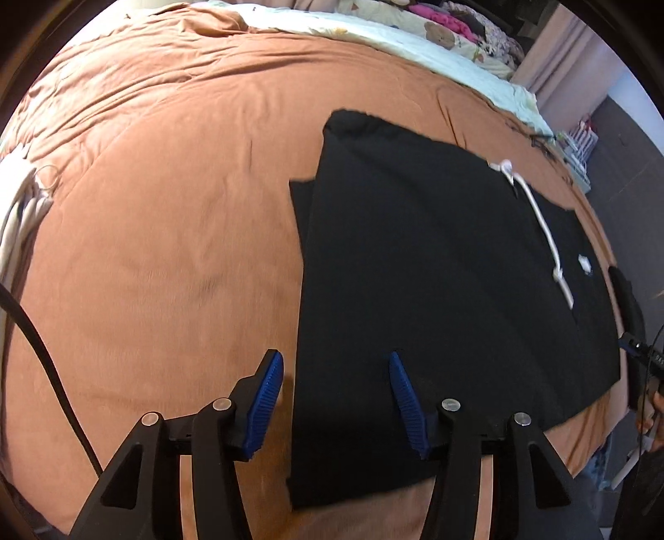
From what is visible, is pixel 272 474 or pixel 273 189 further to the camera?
pixel 273 189

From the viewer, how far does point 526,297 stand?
0.174 meters

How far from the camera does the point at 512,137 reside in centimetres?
47.4

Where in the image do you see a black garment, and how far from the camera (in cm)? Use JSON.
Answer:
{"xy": [436, 283], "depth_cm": 16.2}

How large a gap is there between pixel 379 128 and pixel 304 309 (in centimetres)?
19.9

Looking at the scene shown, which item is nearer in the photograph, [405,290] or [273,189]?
[405,290]

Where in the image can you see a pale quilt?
(373, 29)

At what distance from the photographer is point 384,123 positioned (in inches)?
8.83

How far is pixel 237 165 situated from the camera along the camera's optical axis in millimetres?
199

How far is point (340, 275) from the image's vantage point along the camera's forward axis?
6.11 inches

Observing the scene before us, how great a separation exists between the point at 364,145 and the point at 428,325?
167mm

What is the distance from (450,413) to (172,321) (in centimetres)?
15.5

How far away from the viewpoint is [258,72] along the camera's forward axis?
0.303 m

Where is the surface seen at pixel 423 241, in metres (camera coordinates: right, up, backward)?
(0.064, 0.031, -0.173)

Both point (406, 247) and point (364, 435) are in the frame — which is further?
point (406, 247)

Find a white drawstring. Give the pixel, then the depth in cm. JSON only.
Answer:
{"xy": [539, 219], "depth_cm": 23.3}

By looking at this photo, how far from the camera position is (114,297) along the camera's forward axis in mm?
127

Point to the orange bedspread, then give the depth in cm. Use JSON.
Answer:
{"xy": [165, 232], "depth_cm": 15.7}

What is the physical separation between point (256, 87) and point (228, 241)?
0.278m

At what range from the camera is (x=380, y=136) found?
21.7 cm

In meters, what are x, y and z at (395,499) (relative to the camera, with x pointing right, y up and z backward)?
(0.038, -0.133, -0.114)
